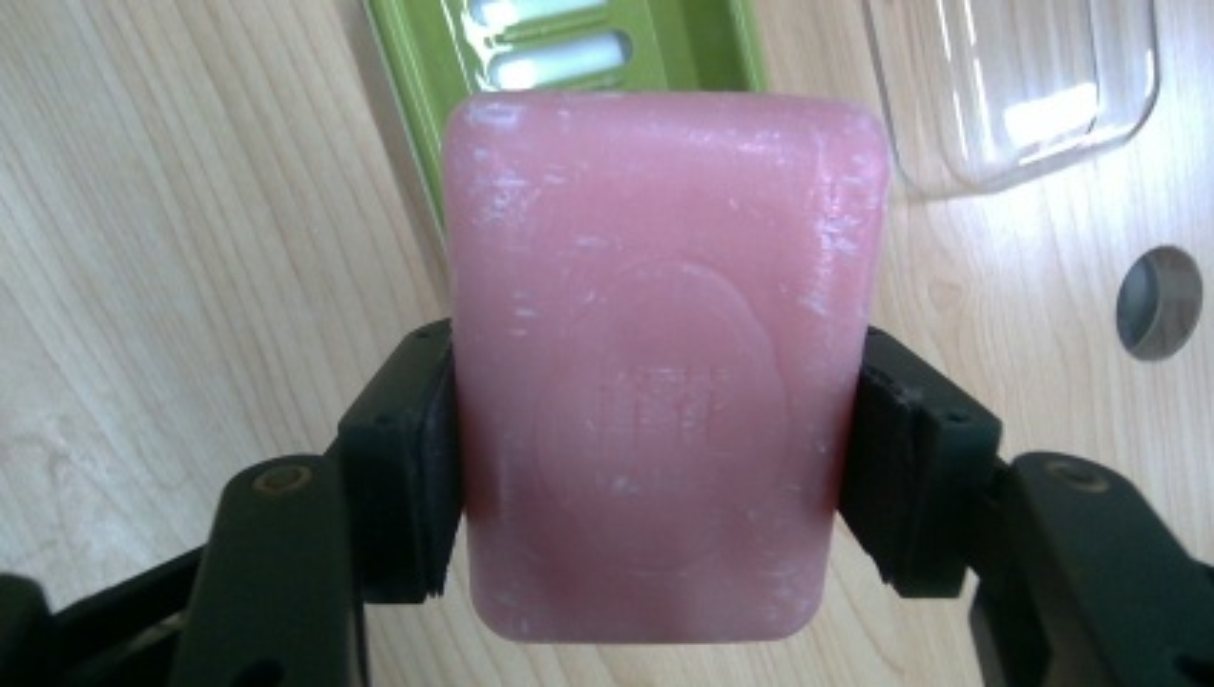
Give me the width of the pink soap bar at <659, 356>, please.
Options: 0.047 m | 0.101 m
0.047 m
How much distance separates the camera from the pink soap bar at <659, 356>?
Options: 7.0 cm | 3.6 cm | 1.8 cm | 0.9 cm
7.0 cm
